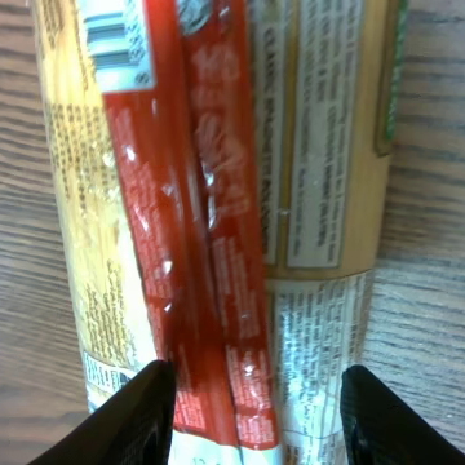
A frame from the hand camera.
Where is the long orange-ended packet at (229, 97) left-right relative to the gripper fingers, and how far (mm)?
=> Left: 5mm.
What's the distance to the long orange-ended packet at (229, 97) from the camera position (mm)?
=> About 71mm.
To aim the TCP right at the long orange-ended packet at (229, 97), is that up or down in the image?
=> Up.
